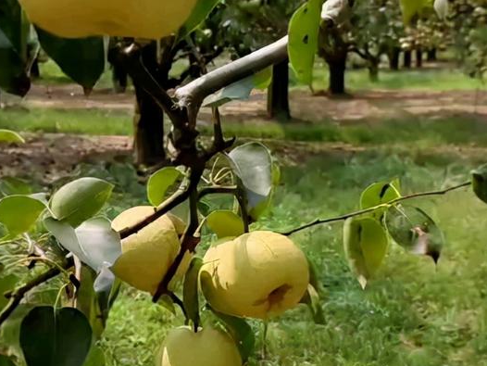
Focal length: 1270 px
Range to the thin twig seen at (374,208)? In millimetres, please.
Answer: 1160 millimetres
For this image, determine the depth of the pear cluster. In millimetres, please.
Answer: 948 millimetres
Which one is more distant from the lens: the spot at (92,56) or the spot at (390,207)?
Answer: the spot at (390,207)
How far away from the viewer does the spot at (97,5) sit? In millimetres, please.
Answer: 687 millimetres
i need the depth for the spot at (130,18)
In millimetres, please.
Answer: 698 millimetres
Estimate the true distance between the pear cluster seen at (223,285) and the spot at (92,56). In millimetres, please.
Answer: 269 millimetres
